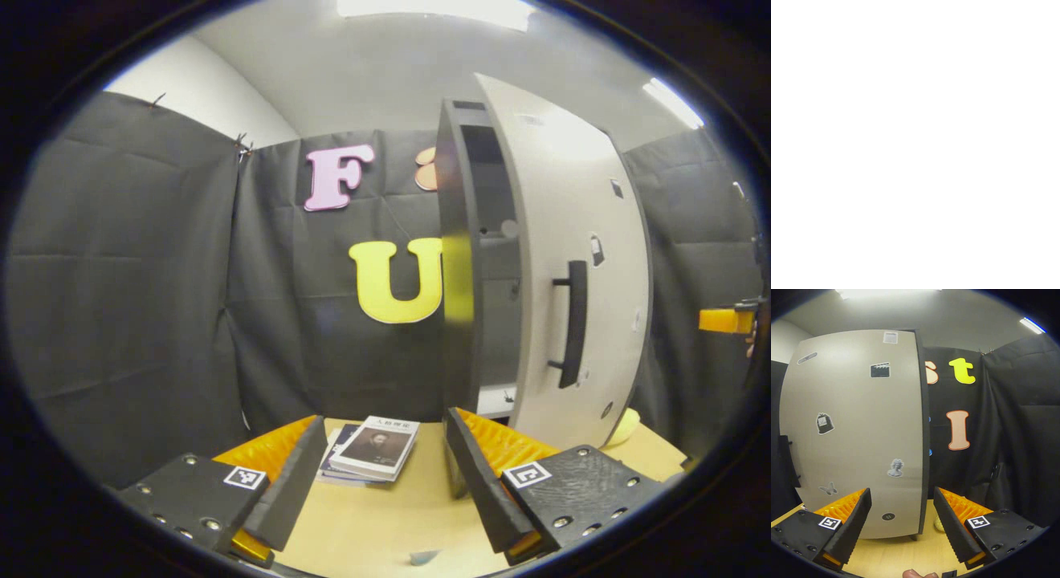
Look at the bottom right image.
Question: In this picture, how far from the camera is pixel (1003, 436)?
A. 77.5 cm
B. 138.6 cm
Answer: A. 77.5 cm

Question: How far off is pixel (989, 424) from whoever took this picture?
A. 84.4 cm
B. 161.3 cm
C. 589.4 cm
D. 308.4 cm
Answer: A. 84.4 cm

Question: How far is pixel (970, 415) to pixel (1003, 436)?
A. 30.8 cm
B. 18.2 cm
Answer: A. 30.8 cm

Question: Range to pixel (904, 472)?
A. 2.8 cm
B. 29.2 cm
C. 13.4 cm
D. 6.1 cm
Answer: B. 29.2 cm

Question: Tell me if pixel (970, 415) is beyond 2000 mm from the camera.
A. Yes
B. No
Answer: B. No

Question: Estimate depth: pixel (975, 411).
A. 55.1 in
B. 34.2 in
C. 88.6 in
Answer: B. 34.2 in

